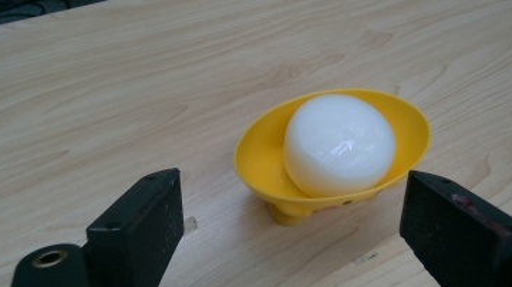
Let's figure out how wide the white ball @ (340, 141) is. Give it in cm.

Roughly 6 cm

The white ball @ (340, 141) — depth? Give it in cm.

Roughly 17 cm

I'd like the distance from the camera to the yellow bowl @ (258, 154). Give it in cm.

Roughly 20 cm

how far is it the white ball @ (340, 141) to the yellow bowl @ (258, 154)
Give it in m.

Roughly 0.05 m

